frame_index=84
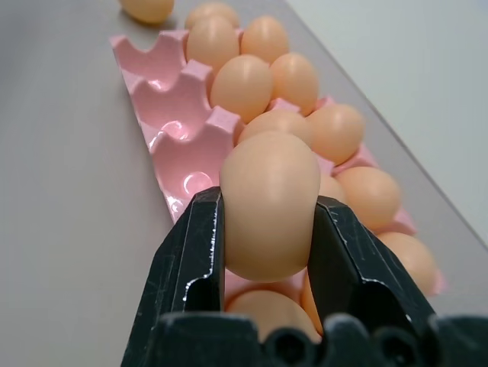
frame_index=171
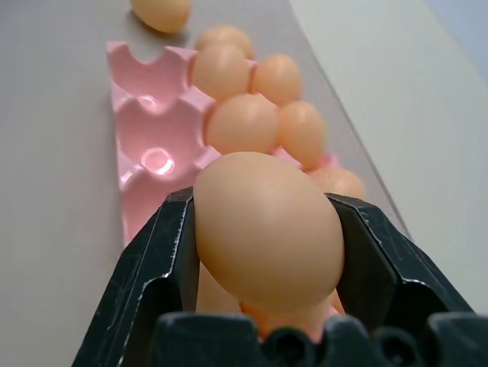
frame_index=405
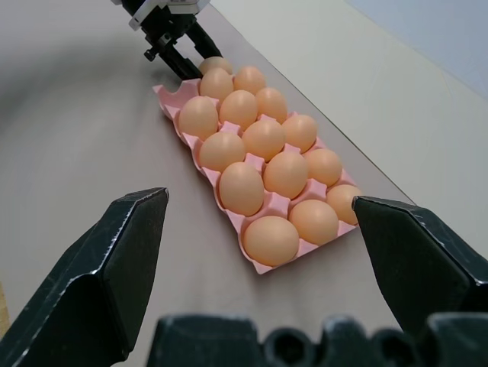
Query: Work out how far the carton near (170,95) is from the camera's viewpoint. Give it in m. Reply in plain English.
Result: 0.339 meters, roughly.
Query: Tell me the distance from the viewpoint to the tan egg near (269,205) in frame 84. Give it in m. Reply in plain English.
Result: The camera is 0.081 meters from the tan egg near (269,205) in frame 84.
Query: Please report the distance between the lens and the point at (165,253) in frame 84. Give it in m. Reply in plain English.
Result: About 0.065 meters from the camera.
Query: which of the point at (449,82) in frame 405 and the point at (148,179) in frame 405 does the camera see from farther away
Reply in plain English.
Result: Probably the point at (449,82) in frame 405.
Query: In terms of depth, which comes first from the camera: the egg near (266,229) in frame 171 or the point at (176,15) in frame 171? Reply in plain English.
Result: Looks like the egg near (266,229) in frame 171.
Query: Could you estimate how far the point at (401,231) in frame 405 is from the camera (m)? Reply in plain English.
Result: Maybe 0.075 meters.
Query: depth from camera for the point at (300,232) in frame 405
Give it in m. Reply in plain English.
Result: The depth is 0.248 meters.
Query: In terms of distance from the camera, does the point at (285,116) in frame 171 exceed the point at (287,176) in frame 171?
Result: Yes.
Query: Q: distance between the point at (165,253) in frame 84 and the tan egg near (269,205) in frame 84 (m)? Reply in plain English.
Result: Straight line: 0.030 meters.
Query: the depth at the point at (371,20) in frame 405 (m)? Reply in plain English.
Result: That's 0.696 meters.
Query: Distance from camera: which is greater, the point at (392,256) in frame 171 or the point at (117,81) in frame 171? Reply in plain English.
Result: Farther: the point at (117,81) in frame 171
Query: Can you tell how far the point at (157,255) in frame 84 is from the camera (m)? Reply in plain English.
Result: 0.065 meters from the camera.
